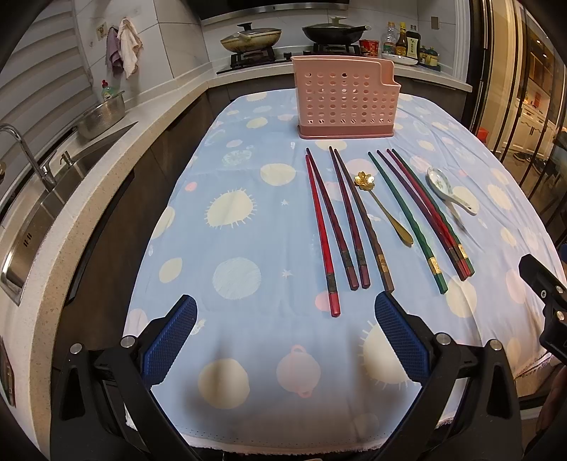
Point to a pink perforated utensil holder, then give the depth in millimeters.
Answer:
(346, 98), 301 millimeters

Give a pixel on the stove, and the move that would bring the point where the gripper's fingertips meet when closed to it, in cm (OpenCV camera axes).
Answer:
(255, 58), offset (-14.9, -92.2, 73.6)

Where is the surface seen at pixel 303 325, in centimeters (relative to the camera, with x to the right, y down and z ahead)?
(1.6, 8.0, 17.3)

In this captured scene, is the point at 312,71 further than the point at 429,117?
No

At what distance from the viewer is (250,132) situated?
1.326 ft

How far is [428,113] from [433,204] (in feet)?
1.380

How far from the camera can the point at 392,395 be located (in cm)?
12.0

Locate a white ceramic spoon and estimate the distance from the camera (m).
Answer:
[450, 192], 0.241 m

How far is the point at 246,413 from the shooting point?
0.126 metres

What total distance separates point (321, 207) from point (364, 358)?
171mm

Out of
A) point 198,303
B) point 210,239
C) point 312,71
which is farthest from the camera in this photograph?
point 312,71

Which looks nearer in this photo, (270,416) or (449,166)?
(270,416)

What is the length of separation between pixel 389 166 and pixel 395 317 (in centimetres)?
27.0

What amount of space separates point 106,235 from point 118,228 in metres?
0.036

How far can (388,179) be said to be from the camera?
0.889ft

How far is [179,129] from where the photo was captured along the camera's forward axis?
57.0cm

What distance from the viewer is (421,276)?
7.24 inches

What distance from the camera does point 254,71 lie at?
712mm

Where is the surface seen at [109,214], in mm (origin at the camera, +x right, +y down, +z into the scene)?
(-312, -27, 297)

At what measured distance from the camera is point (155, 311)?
188mm

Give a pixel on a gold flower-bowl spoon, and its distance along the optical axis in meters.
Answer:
(383, 209), 0.243 meters
